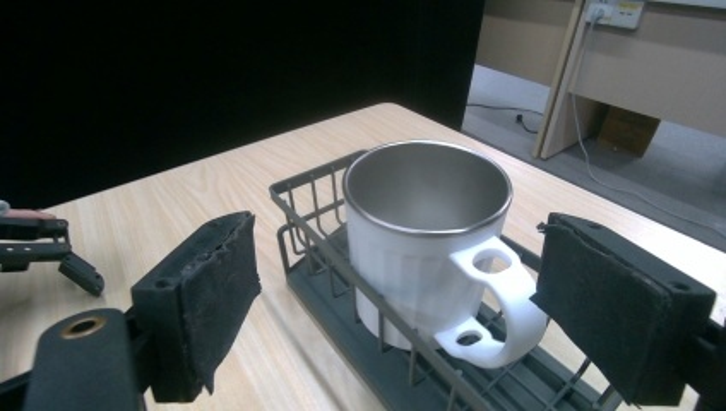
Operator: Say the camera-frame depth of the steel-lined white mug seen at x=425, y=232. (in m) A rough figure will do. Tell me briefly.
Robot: Depth: 0.16 metres.
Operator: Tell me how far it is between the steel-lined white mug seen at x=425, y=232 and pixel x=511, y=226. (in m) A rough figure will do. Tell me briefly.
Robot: 0.27 metres or so.
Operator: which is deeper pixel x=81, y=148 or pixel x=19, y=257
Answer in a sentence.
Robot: Pixel x=81, y=148 sits farther back.
